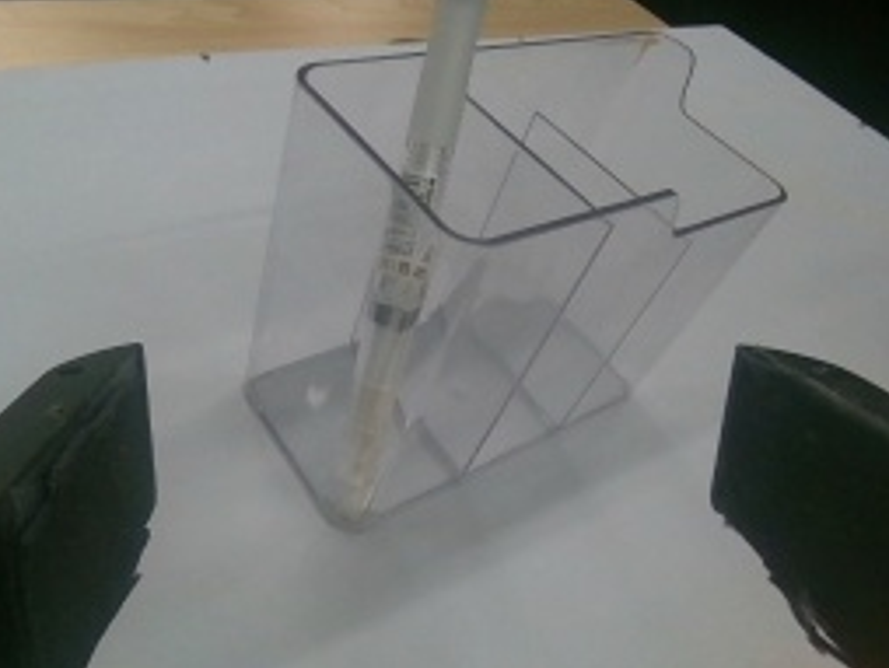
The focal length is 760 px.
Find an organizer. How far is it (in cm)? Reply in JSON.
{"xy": [600, 211], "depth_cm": 14.6}
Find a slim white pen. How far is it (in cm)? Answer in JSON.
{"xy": [404, 264], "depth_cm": 14.2}
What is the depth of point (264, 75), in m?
0.354
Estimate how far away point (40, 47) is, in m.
0.367
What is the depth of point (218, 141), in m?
0.310
